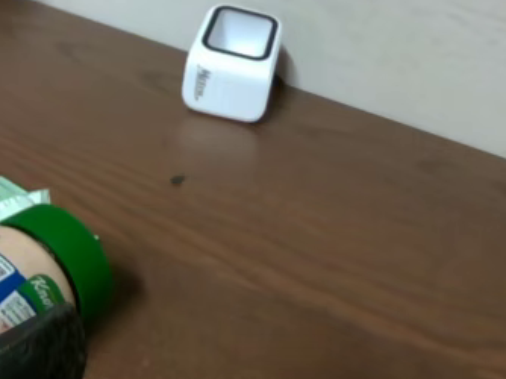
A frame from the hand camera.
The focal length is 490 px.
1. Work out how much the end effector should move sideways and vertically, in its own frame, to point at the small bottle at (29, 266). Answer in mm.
left by 133, down by 63
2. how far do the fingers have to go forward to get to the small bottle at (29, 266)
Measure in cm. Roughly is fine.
11
